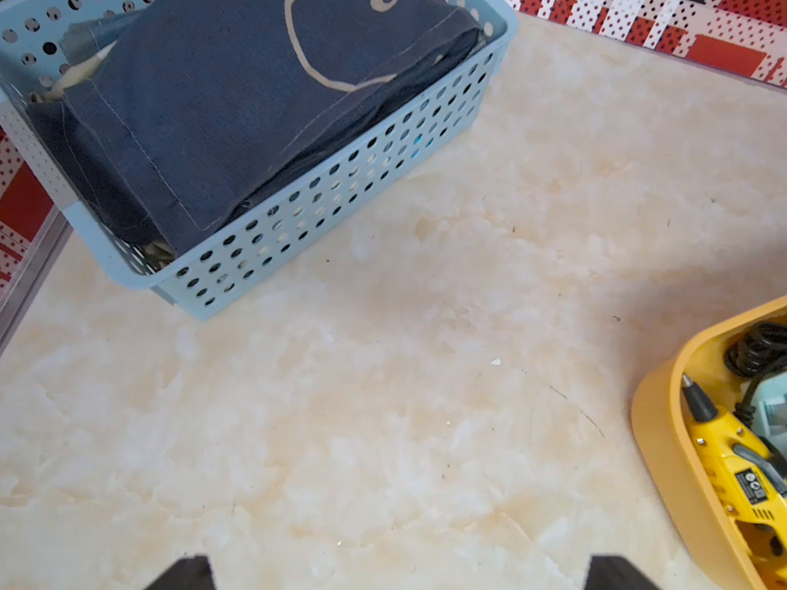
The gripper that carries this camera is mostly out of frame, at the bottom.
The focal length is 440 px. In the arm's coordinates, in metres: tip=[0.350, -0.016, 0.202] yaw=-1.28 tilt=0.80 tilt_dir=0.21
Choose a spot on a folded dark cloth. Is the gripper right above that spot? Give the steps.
Folded dark cloth: at (254, 82)
Going straight down, the gripper lands at: (374, 523)
Offset right in the picture ≈ -0.080 m
Offset up in the picture ≈ 0.243 m
Picture right, in the arm's axes = (cos(yaw), sin(yaw)) = (cos(-1.28), sin(-1.28)) = (0.287, -0.958)
Picture up, in the arm's axes = (-sin(yaw), cos(yaw)) = (0.958, 0.287)
Move = offset right × picture right + offset up × picture up = -0.080 × (0.287, -0.958) + 0.243 × (0.958, 0.287) = (0.210, 0.146) m
Goal = tip + move = (0.350, -0.016) + (0.210, 0.146) = (0.560, 0.130) m
Distance to move = √(0.210² + 0.146²) = 0.256 m
Lined up (within 0.02 m)? 0.256 ≥ 0.02, so no
